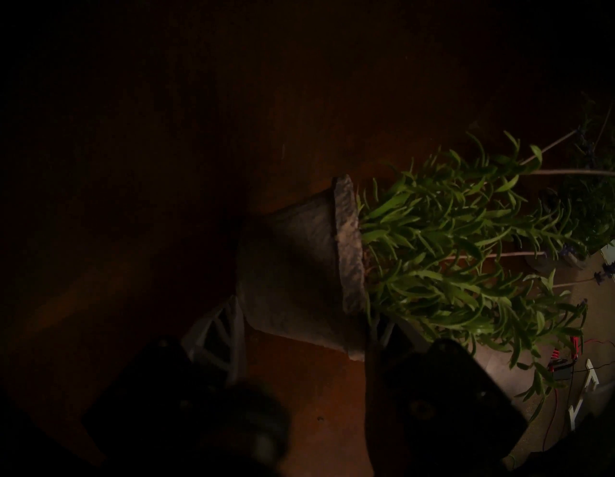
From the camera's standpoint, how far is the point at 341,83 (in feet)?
0.458

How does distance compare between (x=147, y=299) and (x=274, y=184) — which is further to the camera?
(x=274, y=184)

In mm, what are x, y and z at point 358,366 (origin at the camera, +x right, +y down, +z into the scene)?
(35, 85, 151)

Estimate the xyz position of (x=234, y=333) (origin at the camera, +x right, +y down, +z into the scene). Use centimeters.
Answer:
(-3.0, 3.9, 9.4)

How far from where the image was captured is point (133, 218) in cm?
12.8

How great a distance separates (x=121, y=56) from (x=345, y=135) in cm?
16.1

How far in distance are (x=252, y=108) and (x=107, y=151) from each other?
0.074 m

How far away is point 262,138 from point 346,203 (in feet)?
0.256

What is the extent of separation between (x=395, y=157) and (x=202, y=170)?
0.722 feet

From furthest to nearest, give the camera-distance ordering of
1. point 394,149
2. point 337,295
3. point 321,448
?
1. point 394,149
2. point 321,448
3. point 337,295

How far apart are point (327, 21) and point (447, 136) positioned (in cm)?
29.3

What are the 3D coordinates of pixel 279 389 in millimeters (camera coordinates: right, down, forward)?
(-17, 93, 137)

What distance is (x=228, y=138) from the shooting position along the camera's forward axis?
0.415 ft

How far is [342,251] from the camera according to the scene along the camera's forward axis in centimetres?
9.2

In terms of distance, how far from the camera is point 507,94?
0.977ft

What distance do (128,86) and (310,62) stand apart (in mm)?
90

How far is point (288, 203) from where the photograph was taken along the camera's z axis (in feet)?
0.685

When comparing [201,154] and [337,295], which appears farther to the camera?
[201,154]

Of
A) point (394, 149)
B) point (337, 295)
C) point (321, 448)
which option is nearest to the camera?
point (337, 295)

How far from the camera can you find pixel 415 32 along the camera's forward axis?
13.0cm

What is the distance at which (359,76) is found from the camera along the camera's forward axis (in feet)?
0.466

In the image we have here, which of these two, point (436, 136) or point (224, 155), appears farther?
point (436, 136)

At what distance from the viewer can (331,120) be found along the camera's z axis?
0.164 metres
